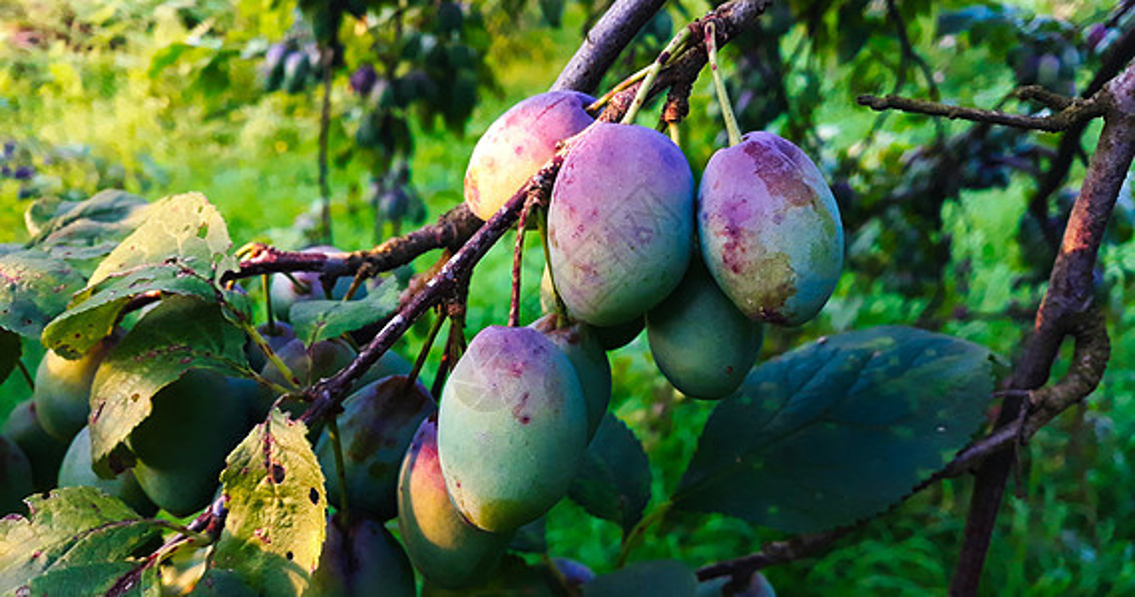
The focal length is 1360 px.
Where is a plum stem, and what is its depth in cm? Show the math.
Pixel: (518, 263)
Opposite edges: (510, 327), (528, 198)
Size in the image = sqrt((528 - 510)^2 + (327 - 198)^2) = 130 px
Actual size ≈ 3.0 cm
Depth = focal length * actual size / size in the image = 1360 * 3.0 / 130 = 31.4 cm
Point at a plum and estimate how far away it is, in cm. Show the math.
Pixel: (510, 428)
Opposite edges: (500, 530), (520, 329)
Size in the image = sqrt((520 - 500)^2 + (530 - 329)^2) = 202 px
Actual size ≈ 4.4 cm
Depth = focal length * actual size / size in the image = 1360 * 4.4 / 202 = 29.6 cm
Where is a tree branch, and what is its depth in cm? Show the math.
Pixel: (990, 114)
Opposite edges: (857, 100), (1100, 114)
Size in the image = sqrt((1100 - 857)^2 + (114 - 100)^2) = 243 px
Actual size ≈ 6.2 cm
Depth = focal length * actual size / size in the image = 1360 * 6.2 / 243 = 34.7 cm
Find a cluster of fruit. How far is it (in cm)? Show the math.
Pixel: (606, 295)
Opposite edges: (407, 550), (765, 136)
Size in the image = sqrt((765 - 407)^2 + (550 - 136)^2) = 547 px
Actual size ≈ 11.9 cm
Depth = focal length * actual size / size in the image = 1360 * 11.9 / 547 = 29.6 cm
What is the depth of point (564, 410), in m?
0.294
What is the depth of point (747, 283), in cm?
29.1
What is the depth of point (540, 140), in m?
0.319
